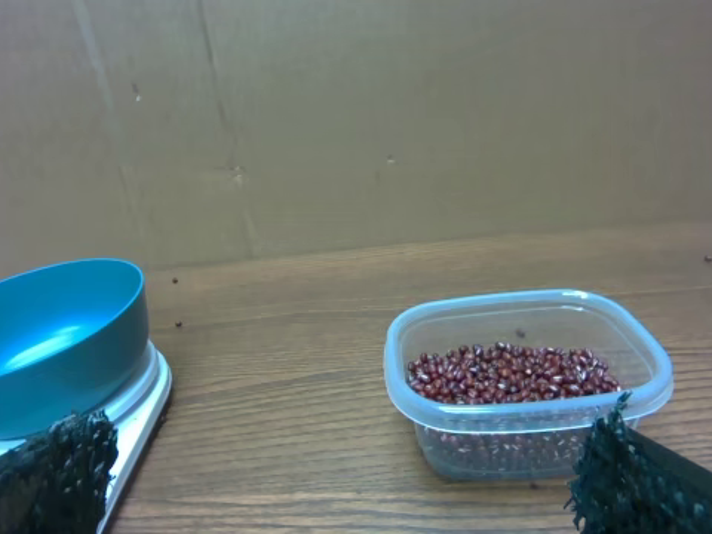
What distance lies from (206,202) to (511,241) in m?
0.388

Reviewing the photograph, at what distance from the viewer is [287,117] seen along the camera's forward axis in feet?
1.866

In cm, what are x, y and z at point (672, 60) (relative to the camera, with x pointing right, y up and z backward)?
(35.0, 22.9, -52.9)

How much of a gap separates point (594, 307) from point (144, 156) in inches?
20.75

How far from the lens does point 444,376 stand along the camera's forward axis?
12.62 inches

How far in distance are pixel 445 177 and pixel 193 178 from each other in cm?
31.5

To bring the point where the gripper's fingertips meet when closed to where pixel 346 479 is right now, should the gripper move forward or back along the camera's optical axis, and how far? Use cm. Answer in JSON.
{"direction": "forward", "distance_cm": 21.3}

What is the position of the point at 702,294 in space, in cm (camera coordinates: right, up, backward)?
(32.3, -2.6, -44.7)

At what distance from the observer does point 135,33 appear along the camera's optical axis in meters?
0.532

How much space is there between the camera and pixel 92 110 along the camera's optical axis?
1.870 feet

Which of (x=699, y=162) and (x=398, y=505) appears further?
(x=699, y=162)

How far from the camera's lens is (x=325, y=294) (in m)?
0.532

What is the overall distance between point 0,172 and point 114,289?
0.343m

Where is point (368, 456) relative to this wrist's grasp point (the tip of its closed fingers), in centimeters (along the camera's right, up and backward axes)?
(0.9, -9.2, -22.8)

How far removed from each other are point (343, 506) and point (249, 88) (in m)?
0.456

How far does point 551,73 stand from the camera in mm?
539

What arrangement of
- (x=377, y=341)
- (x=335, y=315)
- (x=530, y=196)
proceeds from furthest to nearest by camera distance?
(x=530, y=196), (x=335, y=315), (x=377, y=341)

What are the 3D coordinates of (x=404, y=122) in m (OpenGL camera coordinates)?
(0.057, 0.170, -0.567)

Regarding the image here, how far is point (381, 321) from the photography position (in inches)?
18.56

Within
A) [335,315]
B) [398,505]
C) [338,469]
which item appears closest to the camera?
[398,505]

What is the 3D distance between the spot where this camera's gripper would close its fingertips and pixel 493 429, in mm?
175

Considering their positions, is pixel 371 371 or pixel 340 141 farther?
pixel 340 141

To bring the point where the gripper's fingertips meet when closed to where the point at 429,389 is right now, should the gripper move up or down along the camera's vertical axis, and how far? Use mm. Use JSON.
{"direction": "down", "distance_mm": 44}

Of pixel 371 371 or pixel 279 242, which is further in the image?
pixel 279 242

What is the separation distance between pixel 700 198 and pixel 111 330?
665mm

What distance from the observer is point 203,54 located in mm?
540

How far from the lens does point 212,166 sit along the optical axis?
1.957 feet
